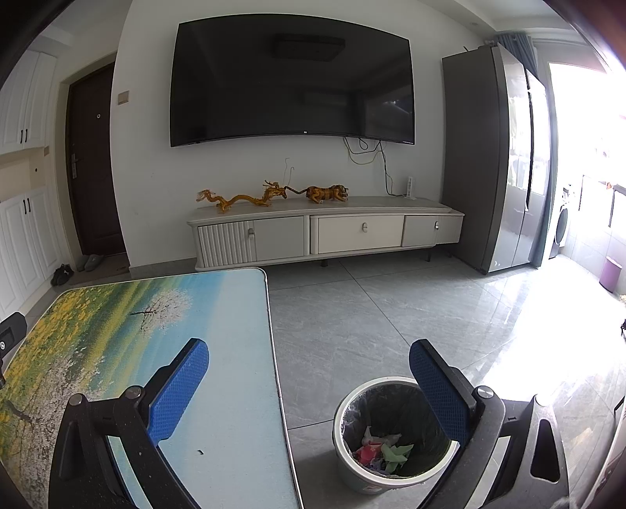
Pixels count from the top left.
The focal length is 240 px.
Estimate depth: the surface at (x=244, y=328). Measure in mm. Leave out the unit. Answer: 326
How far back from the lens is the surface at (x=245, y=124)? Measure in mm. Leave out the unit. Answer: 1141
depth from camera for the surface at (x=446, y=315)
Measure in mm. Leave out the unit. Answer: 1065
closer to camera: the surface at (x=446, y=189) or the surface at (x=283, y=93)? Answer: surface at (x=283, y=93)
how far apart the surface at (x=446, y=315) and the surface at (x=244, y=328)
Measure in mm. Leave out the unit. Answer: 1088
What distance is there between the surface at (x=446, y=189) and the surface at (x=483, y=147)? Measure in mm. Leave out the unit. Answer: 525
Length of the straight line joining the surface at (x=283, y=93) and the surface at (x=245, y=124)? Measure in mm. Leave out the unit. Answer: 288
